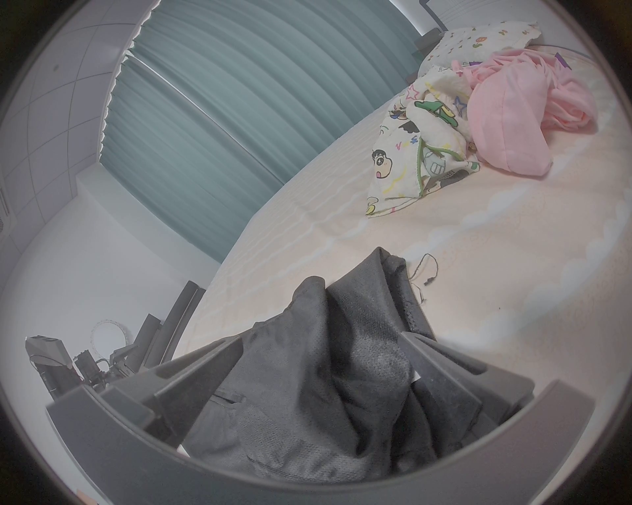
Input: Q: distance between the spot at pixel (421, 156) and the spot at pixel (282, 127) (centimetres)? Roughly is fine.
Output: 148cm.
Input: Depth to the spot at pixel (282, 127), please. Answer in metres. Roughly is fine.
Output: 1.21m.
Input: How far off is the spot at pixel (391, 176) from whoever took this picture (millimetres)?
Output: 170mm.
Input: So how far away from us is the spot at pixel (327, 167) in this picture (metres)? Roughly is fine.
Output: 0.56m.
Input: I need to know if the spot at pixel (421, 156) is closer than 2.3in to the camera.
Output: No.
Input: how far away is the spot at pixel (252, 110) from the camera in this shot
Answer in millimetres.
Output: 1091mm.
